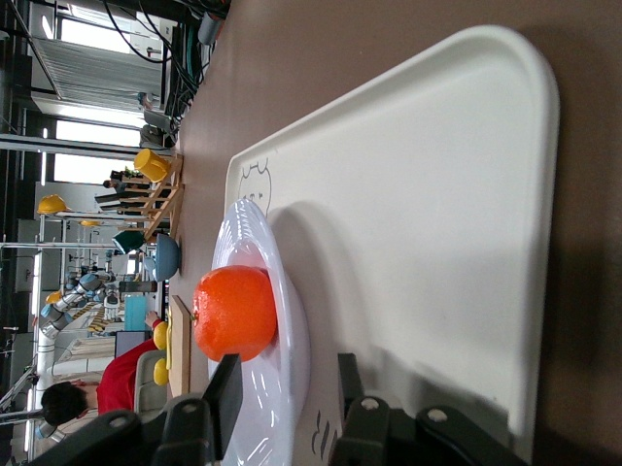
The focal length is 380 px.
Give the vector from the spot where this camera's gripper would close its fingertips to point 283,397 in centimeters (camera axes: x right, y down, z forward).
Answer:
(-0.5, 2.6, 3.3)

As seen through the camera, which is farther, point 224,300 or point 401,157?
point 224,300

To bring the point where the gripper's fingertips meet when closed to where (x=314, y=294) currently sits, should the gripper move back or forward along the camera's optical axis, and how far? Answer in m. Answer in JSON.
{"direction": "forward", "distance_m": 0.077}

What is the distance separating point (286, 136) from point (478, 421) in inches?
8.47

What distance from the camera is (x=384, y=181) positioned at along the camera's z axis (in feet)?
0.575

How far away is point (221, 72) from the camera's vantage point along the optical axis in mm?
595

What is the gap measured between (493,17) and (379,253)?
0.101 m

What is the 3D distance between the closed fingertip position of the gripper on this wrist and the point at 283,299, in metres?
0.046

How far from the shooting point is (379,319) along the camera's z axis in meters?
0.175

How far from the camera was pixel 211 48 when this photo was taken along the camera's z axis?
705mm

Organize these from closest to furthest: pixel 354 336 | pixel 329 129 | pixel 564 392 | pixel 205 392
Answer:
1. pixel 564 392
2. pixel 205 392
3. pixel 354 336
4. pixel 329 129

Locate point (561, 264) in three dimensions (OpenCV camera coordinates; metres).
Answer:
(0.069, 0.008, 0.104)

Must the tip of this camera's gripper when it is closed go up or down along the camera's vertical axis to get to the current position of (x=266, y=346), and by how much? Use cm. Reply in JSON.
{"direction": "down", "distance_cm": 2.2}

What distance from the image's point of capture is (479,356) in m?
0.122

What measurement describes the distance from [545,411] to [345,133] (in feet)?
0.515

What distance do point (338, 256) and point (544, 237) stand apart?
0.397 ft

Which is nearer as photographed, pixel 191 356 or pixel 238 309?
pixel 238 309

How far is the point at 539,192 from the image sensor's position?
0.103 metres

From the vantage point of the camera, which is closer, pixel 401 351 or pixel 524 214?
pixel 524 214

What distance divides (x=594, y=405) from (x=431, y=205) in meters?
0.079

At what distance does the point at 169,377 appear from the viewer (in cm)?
101.4

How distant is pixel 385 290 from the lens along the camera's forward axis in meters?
0.172

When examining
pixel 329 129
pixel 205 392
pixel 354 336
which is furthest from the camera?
pixel 329 129

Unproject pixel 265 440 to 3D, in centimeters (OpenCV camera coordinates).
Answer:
(-3.3, 14.1, 25.6)

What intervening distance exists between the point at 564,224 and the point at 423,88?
3.08 inches

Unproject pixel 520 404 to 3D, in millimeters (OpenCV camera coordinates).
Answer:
(59, 48, 106)

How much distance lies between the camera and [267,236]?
0.230 metres
